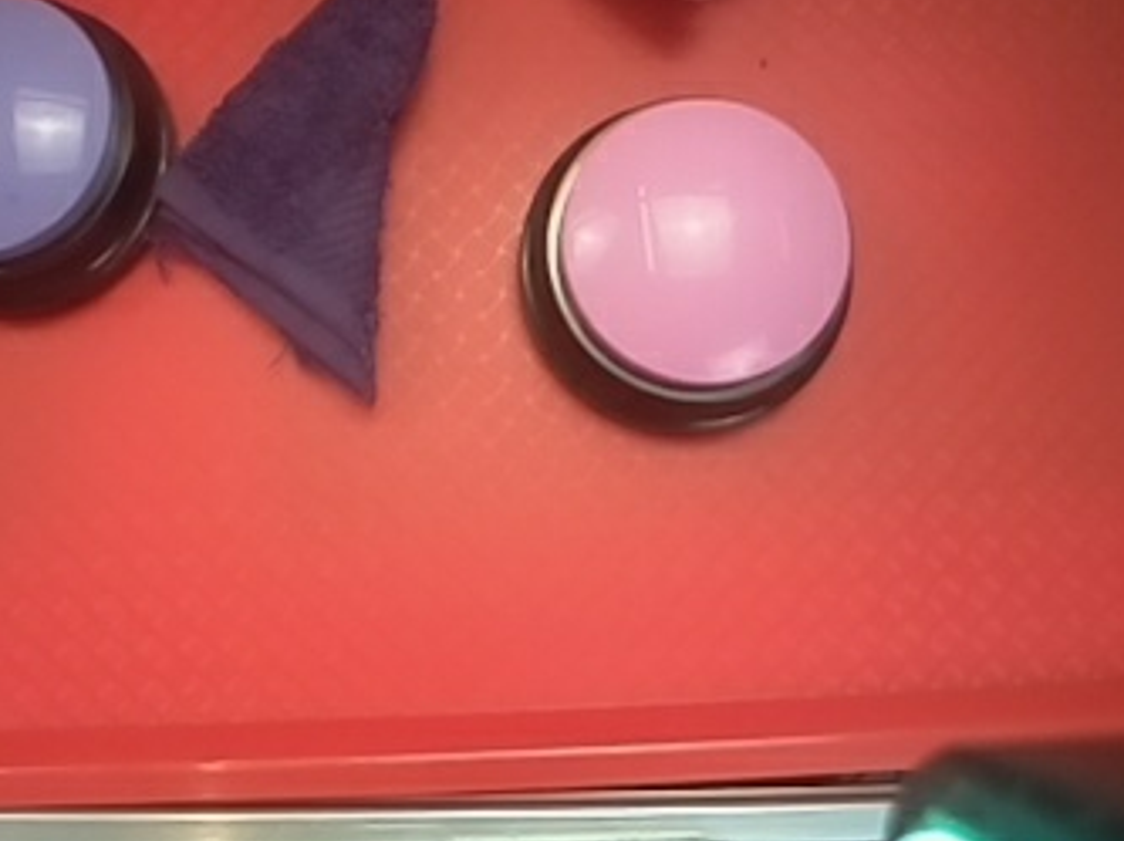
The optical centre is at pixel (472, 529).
1. From the gripper camera's point of view, where exactly is the dark purple-navy rag? Please answer with x, y, z in inches using the axes x forward, y right, z up.
(11.5, -1.7, 3.7)
2. What are the camera-frame x, y, z coordinates of the pink-domed button, in inches? The axes are x forward, y right, z up.
(10.8, 2.1, 2.7)
